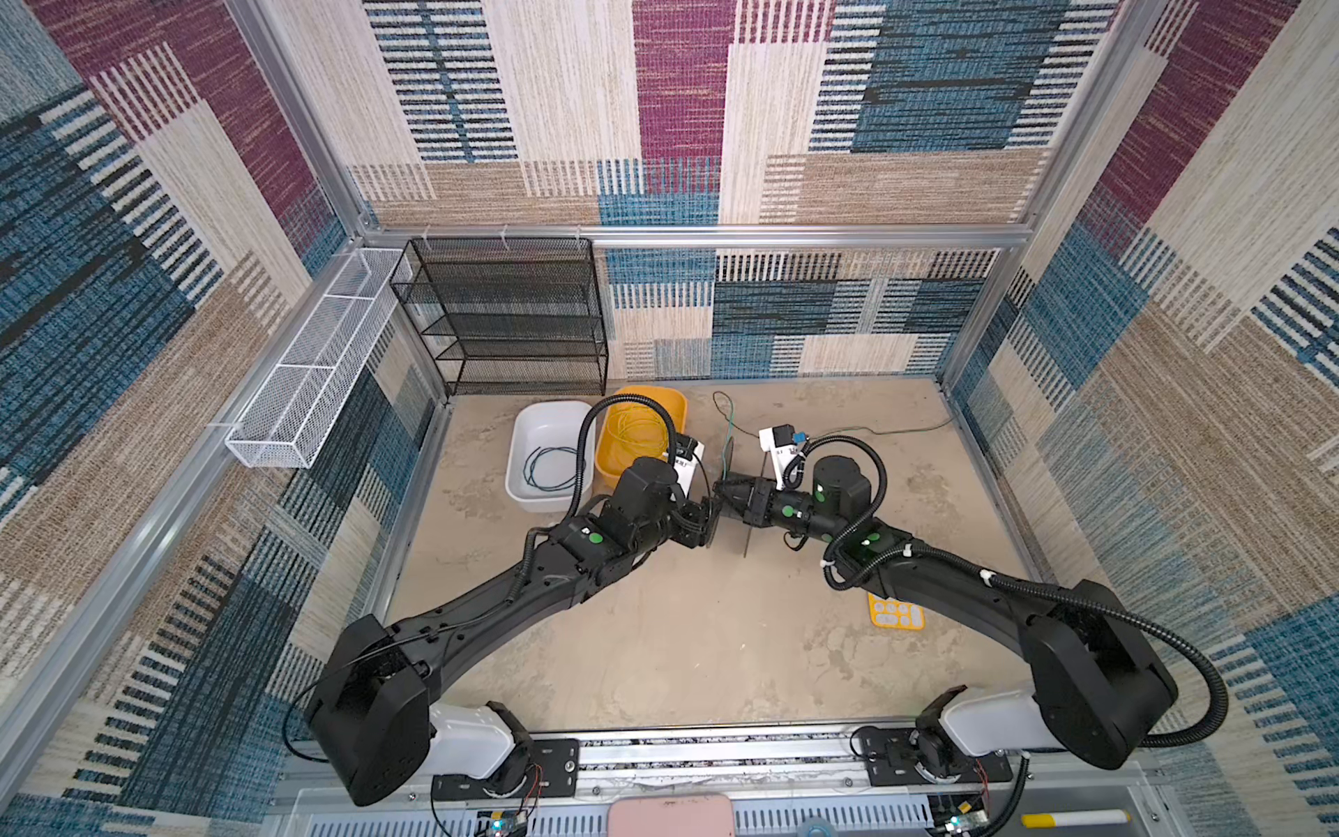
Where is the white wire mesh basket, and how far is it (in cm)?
(286, 420), 71.6 cm
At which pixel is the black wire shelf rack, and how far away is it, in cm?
(500, 314), 112.3 cm
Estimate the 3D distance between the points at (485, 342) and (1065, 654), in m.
1.10
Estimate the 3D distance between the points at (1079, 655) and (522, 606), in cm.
48.1
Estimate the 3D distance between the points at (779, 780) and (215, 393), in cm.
89.1
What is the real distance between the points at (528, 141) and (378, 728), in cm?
83.0
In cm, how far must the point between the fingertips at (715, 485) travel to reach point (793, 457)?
12.9
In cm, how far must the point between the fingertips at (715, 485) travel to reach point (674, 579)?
23.2
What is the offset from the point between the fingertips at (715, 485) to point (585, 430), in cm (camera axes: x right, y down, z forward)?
-17.0, -8.3, -15.9
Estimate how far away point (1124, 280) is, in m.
0.79
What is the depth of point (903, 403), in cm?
121.7
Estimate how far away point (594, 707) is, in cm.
79.5
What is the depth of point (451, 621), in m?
0.46
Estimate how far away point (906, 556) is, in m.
0.60
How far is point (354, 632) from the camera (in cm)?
43.1
